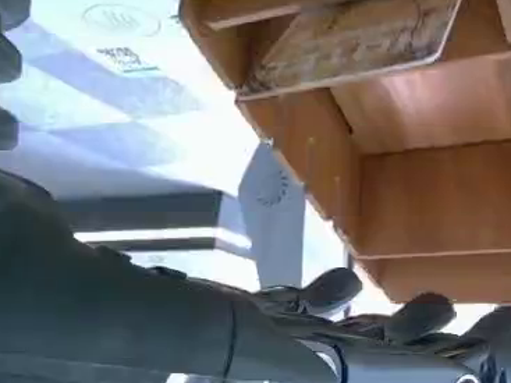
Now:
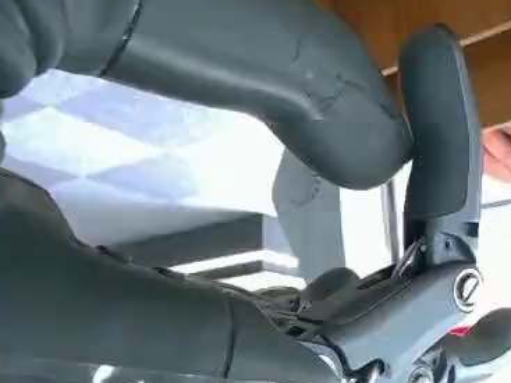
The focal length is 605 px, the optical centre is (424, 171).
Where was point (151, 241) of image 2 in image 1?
[103, 202]
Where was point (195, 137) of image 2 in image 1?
[167, 111]
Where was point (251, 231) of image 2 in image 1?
[207, 207]
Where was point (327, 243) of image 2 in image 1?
[288, 248]
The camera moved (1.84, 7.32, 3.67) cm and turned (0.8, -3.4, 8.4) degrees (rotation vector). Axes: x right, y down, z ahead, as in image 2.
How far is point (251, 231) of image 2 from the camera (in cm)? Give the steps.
Same point in image 1: (207, 207)
Lens distortion: small
Corrected for the turn = (207, 207) rotated by (-0.8, 3.4, -8.4) degrees = (254, 243)
Shift in y = 243 - 231 = 12 px
Pixels from centre = 243 - 171 = 72 px
Depth = (focal length * move down - pixels from centre * move ahead) / shift = (605 * 7.32 - 72 * 3.67) / 12 = (4428.6 - 264.24) / 12 = 4164.36 / 12 = 347.0 cm
